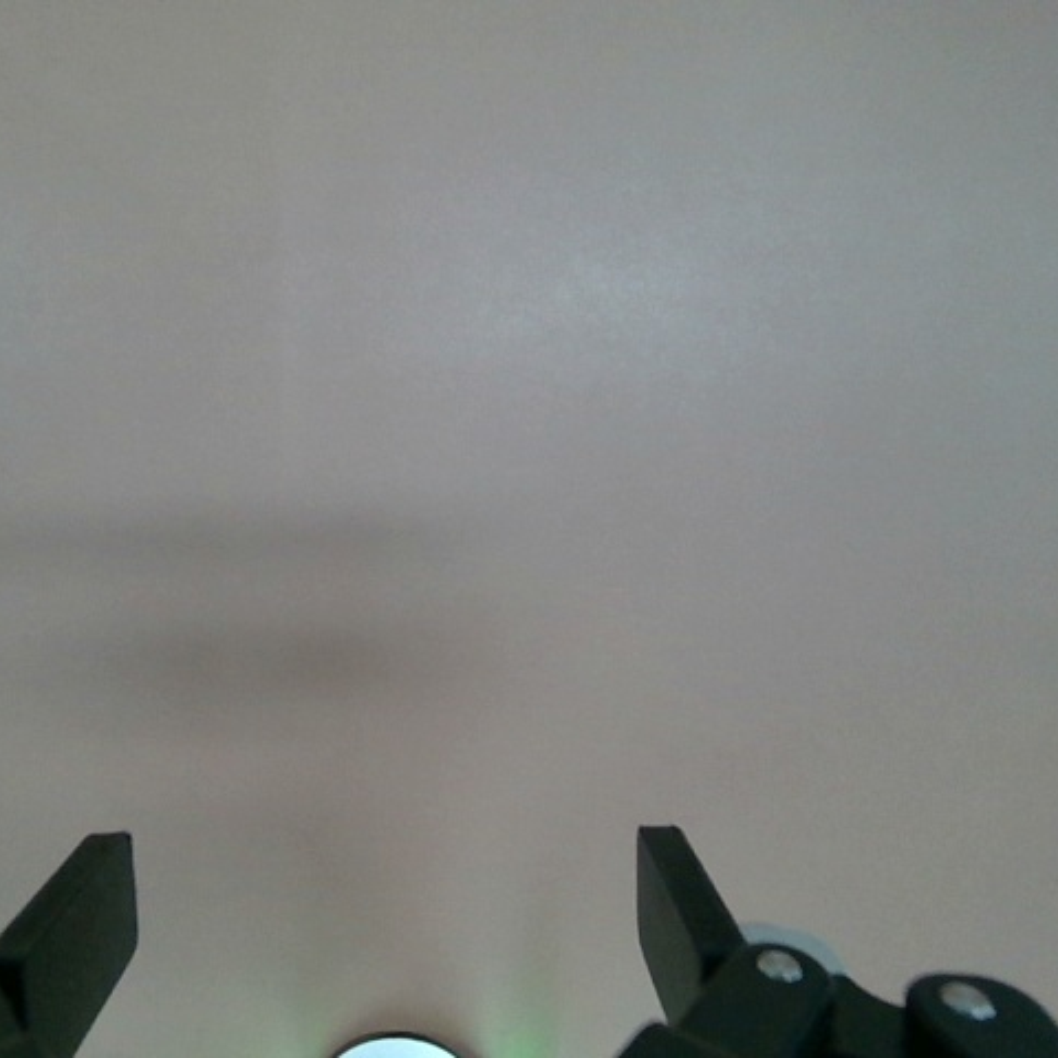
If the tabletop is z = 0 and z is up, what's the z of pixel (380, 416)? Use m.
0.000 m
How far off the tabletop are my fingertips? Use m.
0.464 m
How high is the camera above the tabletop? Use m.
0.614 m
